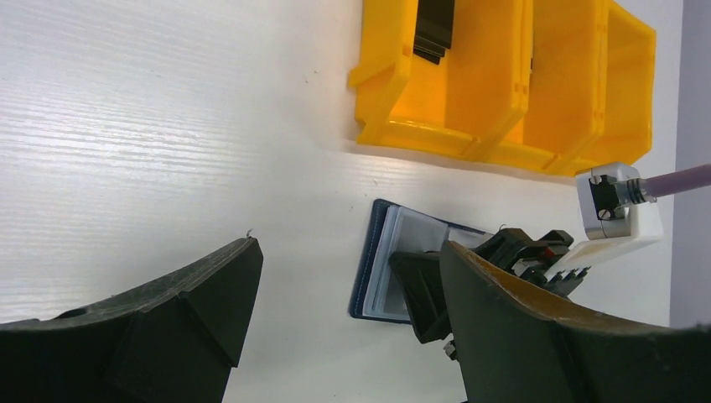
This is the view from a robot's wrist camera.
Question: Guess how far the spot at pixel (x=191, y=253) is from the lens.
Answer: 24.4 centimetres

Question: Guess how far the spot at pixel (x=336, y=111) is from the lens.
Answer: 29.7 centimetres

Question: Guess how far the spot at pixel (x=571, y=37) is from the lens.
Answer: 37.5 centimetres

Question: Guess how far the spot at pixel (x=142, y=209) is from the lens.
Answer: 22.9 centimetres

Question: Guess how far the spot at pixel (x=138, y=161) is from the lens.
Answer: 22.7 centimetres

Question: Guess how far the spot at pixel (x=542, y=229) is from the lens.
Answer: 44.0 centimetres

